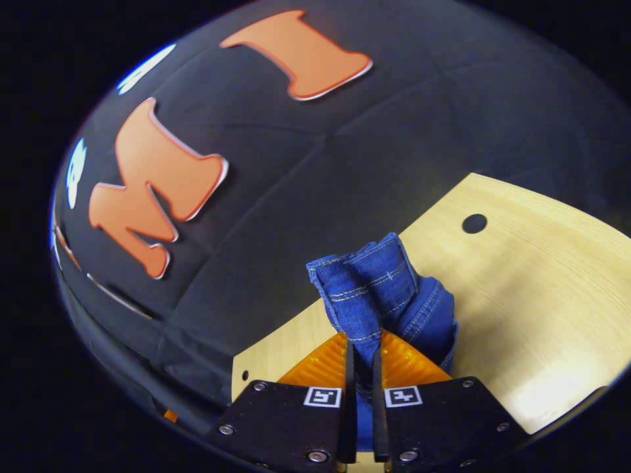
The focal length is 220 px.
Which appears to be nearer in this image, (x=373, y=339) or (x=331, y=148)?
(x=373, y=339)

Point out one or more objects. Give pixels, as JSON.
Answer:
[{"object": "table", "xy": [547, 275]}]

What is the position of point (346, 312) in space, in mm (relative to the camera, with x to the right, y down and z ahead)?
(15, 44, 101)

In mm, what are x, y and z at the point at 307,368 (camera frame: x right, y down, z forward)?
(-8, 69, 80)

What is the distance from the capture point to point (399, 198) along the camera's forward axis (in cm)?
35.4

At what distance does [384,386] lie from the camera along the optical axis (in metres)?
0.06

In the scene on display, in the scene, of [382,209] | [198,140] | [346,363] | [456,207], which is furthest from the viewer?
[382,209]

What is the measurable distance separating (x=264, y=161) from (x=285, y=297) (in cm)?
29.4

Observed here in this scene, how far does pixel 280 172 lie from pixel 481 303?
317 millimetres

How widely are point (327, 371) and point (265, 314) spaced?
0.39m

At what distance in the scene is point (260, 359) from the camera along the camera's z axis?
1.303 feet

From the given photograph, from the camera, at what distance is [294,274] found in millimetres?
396

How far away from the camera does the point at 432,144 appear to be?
30.1 centimetres

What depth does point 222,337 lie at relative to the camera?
17.00 inches

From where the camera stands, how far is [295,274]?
1.300 ft

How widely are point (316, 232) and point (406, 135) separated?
0.24 meters

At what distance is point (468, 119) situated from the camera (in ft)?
0.87

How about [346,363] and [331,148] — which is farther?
[331,148]
